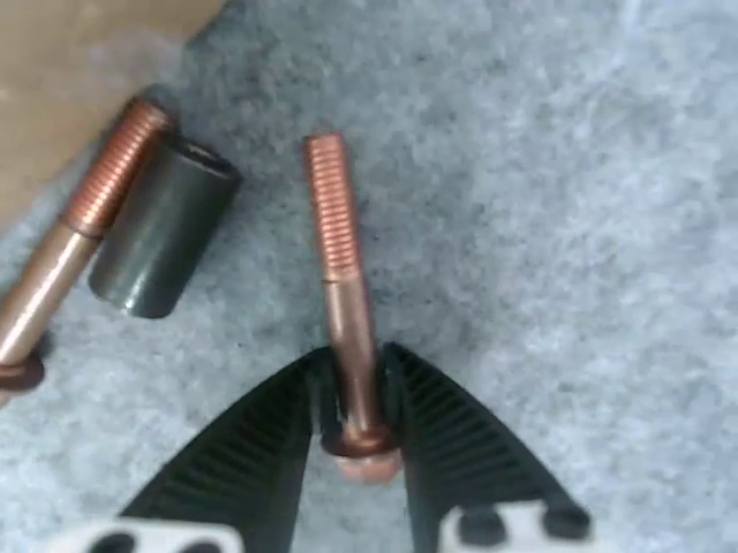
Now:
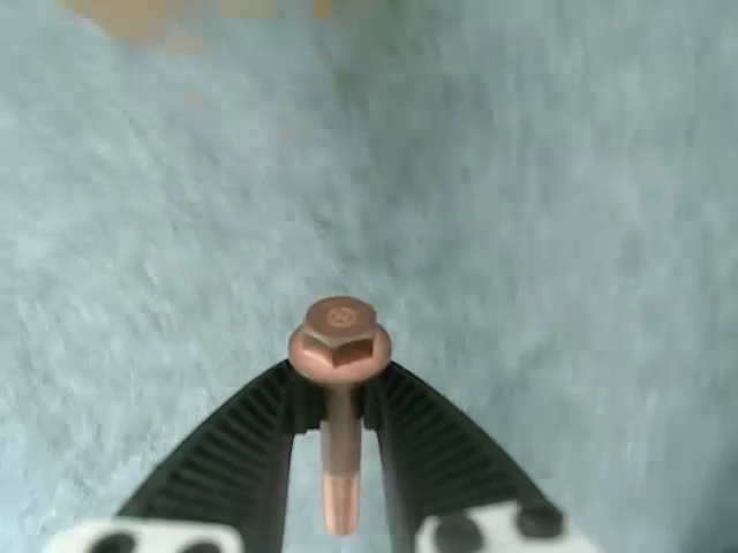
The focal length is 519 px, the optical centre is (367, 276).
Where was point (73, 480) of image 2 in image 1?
out of view
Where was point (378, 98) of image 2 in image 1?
hidden
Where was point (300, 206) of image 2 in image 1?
out of view
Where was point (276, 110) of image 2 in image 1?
out of view
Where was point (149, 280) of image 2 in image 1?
out of view
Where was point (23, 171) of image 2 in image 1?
out of view
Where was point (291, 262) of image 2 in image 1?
out of view
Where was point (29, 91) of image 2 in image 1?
out of view
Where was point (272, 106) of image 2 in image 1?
out of view
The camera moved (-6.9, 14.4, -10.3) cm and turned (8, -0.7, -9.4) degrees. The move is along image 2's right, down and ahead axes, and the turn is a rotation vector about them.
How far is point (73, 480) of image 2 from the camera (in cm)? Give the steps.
In image 1: out of view, so can't triangulate
Depth ≈ 26.0 cm
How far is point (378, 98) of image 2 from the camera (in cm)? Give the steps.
In image 1: hidden, so can't triangulate
Depth ≈ 22.6 cm
